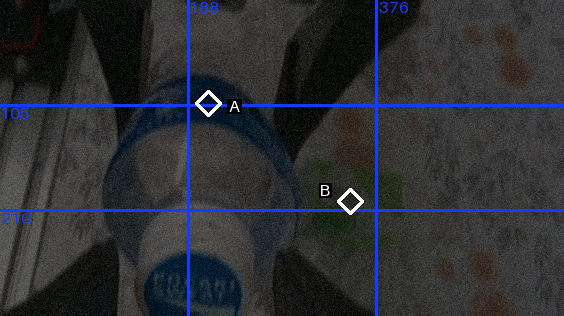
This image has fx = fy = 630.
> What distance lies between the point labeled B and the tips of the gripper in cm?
34.5 cm
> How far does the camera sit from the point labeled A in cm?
19.0 cm
